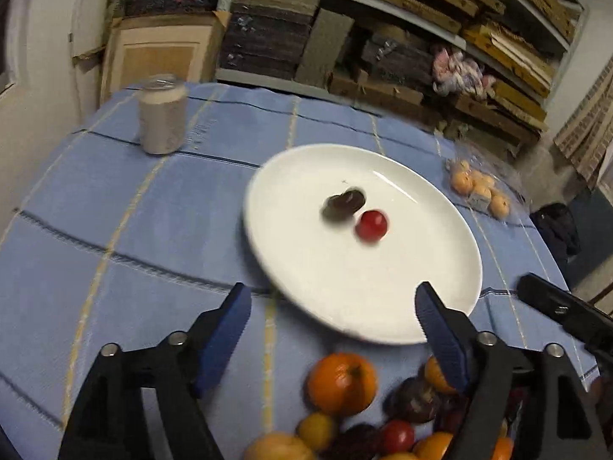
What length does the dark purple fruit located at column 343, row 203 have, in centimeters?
Approx. 5.1 cm

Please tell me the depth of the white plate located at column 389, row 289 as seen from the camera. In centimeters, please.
Approx. 23.9 cm

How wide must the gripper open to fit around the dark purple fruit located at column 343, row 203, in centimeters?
Approx. 2.8 cm

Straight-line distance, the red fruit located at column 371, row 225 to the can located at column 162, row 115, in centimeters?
Approx. 26.4 cm

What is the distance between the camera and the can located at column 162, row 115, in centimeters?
Approx. 23.3 cm

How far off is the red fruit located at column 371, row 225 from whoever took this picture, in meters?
Approx. 0.259 m

